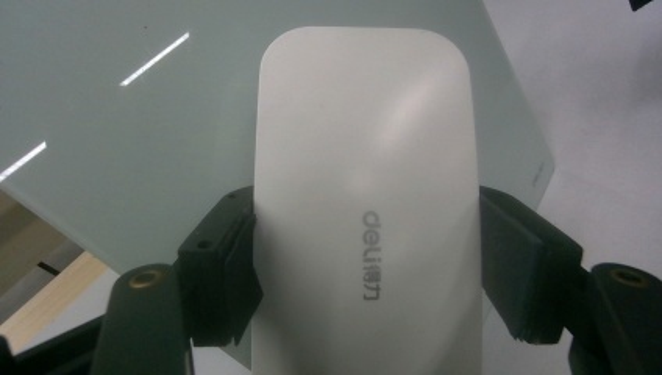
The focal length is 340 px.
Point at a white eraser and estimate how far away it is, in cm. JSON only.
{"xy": [369, 230], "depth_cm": 8.5}
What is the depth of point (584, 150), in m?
0.24
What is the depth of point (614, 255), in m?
0.19
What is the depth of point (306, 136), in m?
0.09
